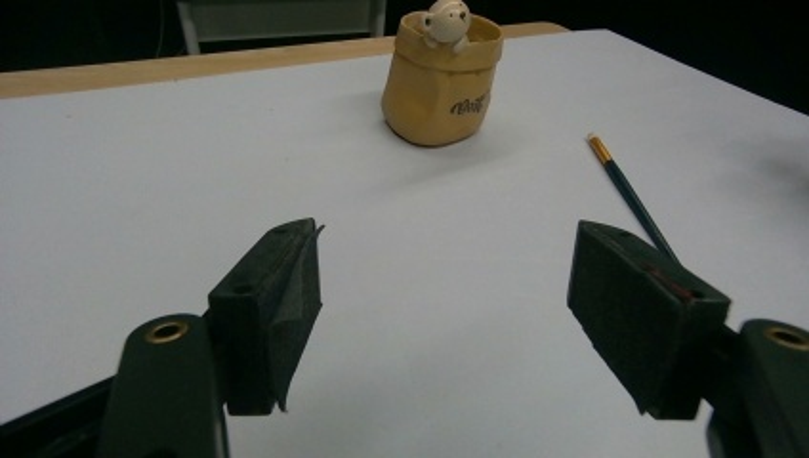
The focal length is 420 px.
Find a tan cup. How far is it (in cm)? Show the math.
Location: (435, 94)
Edges: (391, 67), (489, 89)
Apparent span = √((489 − 391)² + (89 − 67)²) = 100 px
Actual span ≈ 7.4 cm
Distance = focal length × actual span / apparent span = 420 × 7.4 / 100 = 31.1 cm
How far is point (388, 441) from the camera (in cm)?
16.0
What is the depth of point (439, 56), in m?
0.272
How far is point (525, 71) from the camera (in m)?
0.460
